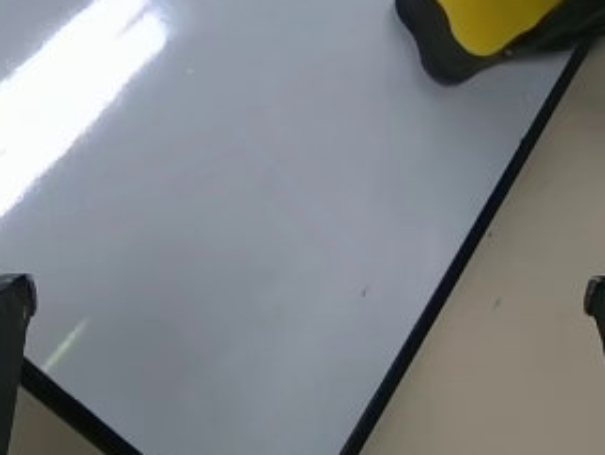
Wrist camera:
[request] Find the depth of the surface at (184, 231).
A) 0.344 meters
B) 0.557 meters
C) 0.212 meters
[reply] C)
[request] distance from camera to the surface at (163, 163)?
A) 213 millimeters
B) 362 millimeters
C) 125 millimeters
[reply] A)
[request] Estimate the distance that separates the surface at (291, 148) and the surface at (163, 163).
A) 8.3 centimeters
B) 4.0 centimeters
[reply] B)
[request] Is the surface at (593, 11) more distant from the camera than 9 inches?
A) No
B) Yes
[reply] B)
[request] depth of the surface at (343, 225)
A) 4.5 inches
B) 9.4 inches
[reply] B)
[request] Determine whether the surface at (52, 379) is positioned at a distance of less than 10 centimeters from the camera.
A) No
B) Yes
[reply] A)
